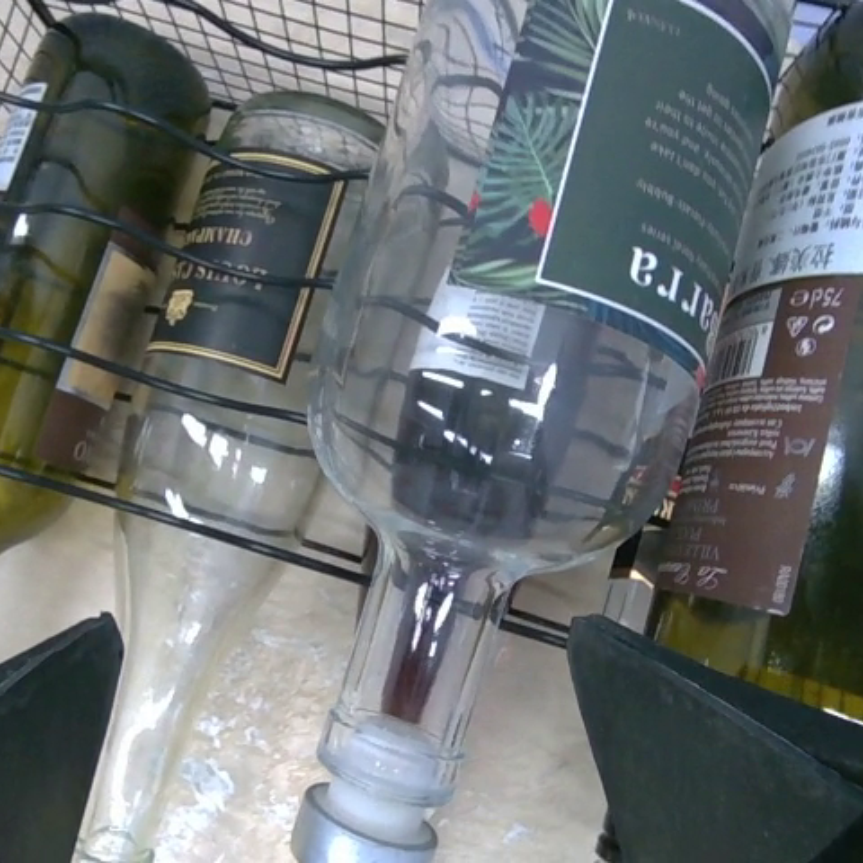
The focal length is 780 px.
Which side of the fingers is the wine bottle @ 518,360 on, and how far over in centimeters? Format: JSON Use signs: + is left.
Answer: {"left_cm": -3.5}
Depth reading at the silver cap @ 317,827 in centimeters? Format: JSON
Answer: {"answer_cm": 17.4}
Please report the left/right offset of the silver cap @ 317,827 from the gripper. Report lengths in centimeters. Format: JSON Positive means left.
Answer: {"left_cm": 0.6}
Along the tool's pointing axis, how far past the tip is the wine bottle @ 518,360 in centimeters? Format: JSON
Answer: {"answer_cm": 4.1}
